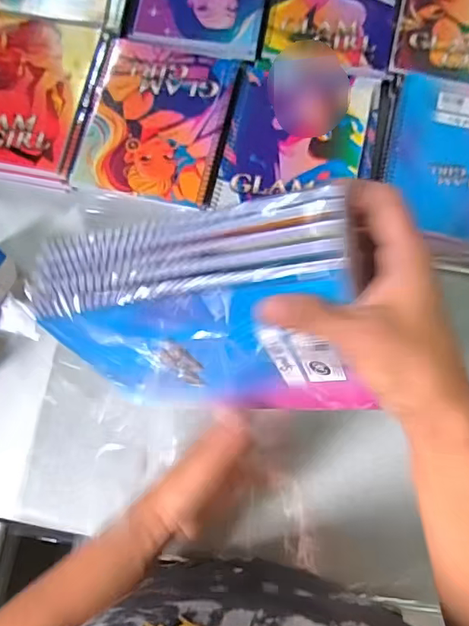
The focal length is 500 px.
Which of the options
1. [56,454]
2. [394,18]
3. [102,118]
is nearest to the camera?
[56,454]

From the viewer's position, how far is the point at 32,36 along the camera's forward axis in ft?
2.11

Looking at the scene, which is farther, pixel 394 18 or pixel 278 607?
pixel 394 18

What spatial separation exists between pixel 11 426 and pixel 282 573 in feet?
1.05

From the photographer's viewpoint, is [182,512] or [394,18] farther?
[394,18]

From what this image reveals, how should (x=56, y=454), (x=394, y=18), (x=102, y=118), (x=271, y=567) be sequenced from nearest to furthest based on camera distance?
(x=271, y=567) < (x=56, y=454) < (x=102, y=118) < (x=394, y=18)

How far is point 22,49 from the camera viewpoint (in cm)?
63.6

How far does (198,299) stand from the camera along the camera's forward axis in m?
0.28

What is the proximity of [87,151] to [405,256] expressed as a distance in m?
0.44

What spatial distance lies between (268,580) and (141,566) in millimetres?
98

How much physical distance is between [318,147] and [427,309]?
392mm

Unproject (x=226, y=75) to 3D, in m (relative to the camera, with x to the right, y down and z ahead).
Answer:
(-0.012, -0.264, 0.628)

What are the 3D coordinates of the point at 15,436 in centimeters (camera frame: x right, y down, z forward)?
(-22.7, 13.1, 49.4)

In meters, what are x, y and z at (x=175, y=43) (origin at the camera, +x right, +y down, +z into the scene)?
(-0.072, -0.308, 0.646)

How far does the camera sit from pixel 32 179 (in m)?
0.58

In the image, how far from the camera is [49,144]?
0.59 meters

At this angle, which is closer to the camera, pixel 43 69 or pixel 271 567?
pixel 271 567

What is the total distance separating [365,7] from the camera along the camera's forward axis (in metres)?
0.67

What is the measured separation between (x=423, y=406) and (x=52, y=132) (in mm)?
522

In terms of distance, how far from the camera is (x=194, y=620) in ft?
0.83

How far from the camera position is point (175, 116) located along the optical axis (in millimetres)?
609

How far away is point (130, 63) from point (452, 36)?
1.247 ft

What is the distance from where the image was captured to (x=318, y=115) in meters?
0.61
